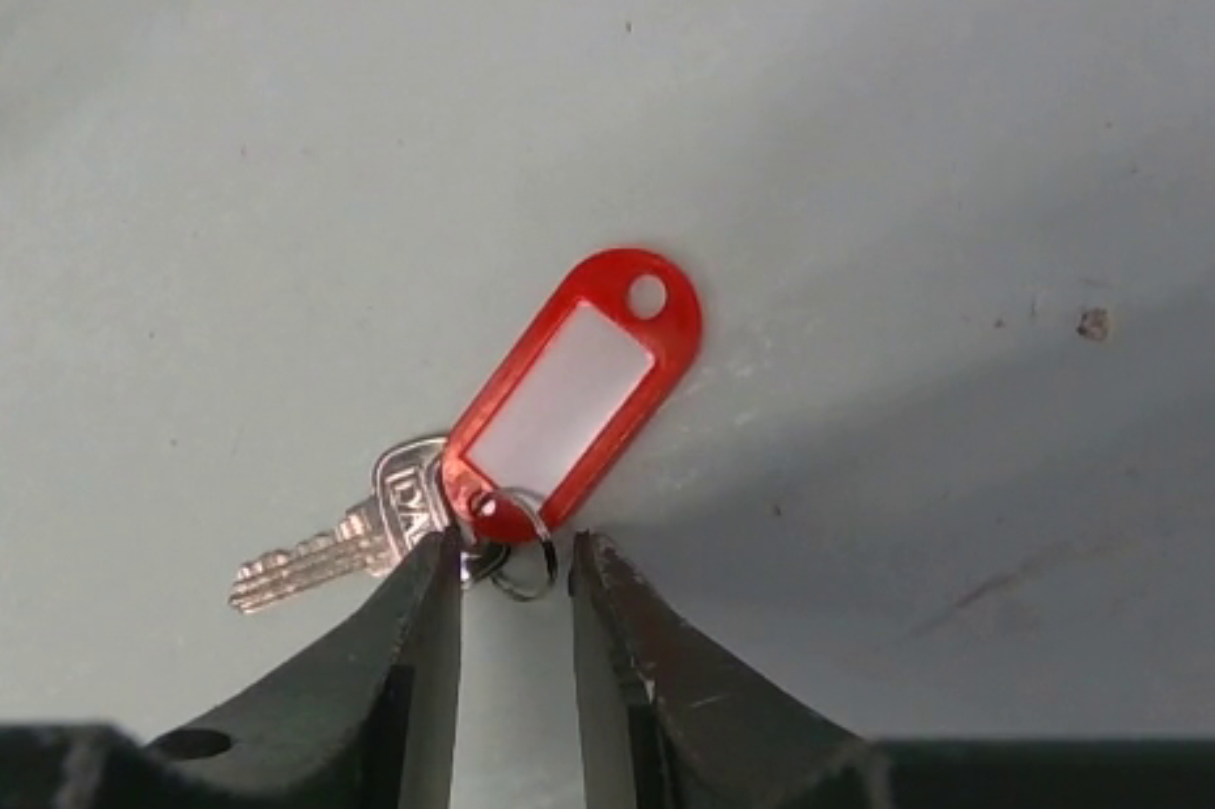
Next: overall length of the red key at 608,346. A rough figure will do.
2 inches.
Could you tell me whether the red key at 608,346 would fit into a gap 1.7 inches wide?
Yes.
